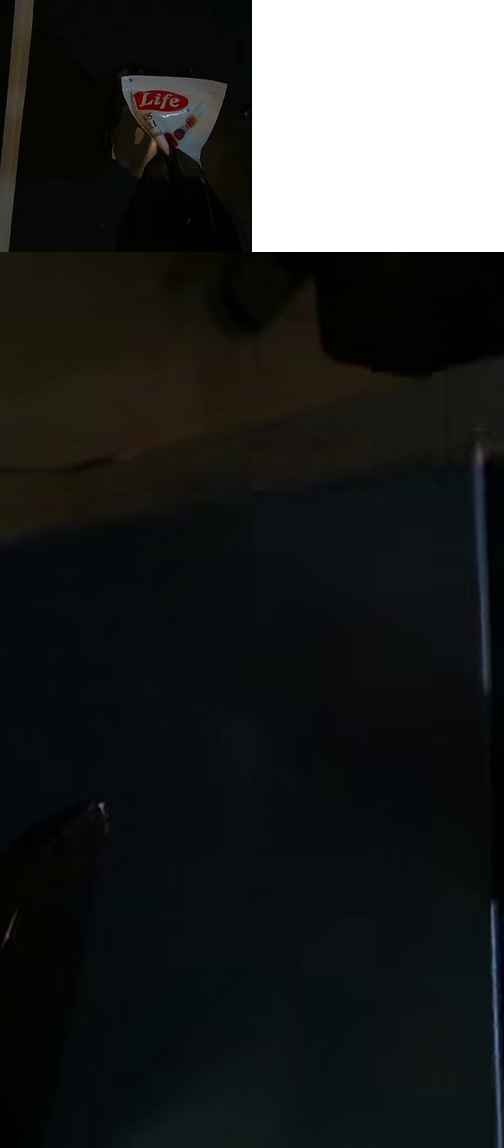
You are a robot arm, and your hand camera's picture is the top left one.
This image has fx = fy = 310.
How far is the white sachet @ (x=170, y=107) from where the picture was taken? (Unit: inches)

4.9

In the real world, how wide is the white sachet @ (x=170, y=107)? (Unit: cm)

3.9

